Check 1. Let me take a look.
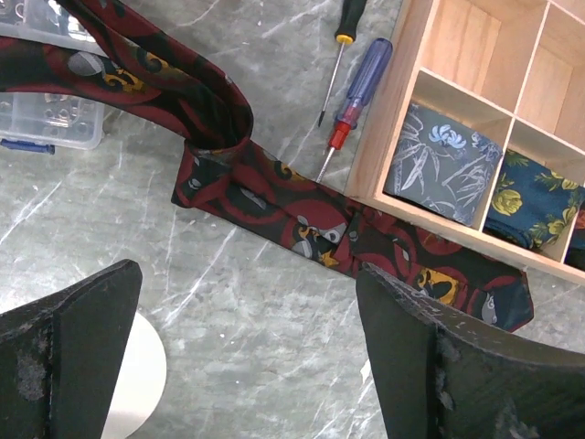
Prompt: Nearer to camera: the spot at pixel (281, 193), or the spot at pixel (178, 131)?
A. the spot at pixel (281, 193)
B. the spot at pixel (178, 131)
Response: B

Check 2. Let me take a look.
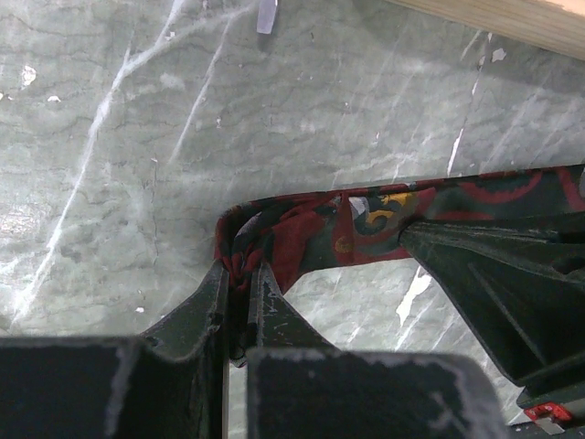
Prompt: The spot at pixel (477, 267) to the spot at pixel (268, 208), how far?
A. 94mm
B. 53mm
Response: A

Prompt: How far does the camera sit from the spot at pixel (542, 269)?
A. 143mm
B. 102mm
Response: A

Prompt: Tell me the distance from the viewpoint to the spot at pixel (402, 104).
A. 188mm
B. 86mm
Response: A

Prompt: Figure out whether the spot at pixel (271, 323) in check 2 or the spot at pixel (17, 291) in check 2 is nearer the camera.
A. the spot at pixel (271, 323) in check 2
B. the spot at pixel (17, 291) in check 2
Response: A

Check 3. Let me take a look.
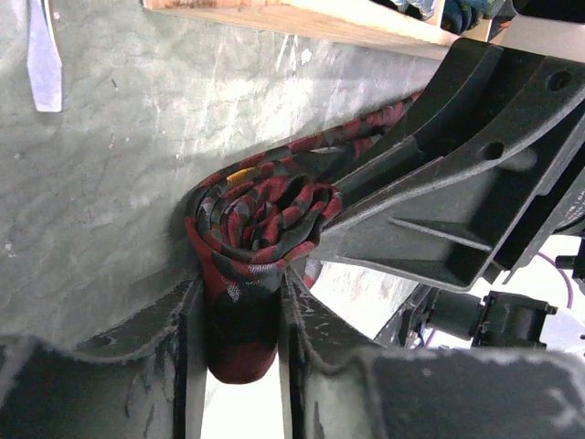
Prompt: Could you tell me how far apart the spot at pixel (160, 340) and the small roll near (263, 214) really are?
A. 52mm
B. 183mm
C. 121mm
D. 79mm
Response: D

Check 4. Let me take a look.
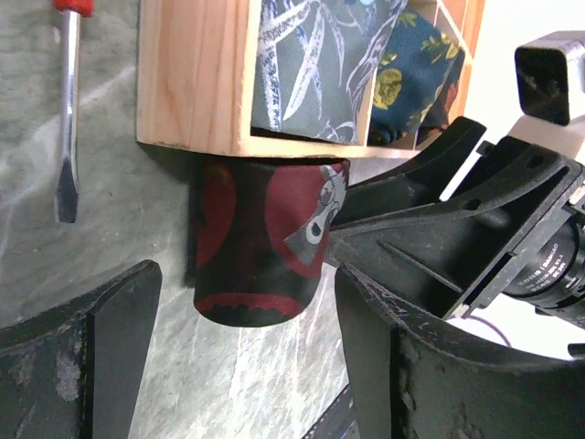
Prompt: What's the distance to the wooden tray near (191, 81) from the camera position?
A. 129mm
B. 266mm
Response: A

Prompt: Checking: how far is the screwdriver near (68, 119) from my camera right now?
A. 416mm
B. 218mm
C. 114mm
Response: C

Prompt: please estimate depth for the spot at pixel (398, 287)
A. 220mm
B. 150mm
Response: A

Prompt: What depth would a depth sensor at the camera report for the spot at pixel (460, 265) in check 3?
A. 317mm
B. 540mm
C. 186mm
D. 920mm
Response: C

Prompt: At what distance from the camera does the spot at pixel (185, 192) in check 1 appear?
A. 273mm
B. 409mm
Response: A

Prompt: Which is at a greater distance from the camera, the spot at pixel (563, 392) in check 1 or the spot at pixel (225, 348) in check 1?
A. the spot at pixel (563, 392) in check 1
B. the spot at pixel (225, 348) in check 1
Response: B

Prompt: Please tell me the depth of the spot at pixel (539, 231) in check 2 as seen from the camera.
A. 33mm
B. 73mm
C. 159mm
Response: C

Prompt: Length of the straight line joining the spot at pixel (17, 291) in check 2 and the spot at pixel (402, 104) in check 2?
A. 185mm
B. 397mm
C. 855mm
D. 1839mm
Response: A

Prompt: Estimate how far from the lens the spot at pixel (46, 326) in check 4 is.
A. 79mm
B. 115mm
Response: A

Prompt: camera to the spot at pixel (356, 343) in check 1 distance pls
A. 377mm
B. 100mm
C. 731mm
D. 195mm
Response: A

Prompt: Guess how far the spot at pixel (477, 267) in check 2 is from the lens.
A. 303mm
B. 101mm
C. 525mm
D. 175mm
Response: D

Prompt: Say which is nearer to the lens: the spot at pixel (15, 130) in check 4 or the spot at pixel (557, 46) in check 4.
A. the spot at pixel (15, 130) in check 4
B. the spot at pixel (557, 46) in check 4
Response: A

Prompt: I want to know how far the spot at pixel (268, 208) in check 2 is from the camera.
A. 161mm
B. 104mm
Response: A

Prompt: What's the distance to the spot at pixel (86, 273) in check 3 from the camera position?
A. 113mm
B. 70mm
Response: A

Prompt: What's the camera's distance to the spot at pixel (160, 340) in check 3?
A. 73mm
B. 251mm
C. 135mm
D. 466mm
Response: A

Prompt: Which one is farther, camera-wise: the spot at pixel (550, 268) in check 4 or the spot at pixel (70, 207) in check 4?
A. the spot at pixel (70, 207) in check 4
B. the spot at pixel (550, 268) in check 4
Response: B

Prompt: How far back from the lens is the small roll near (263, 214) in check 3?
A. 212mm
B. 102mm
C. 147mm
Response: C

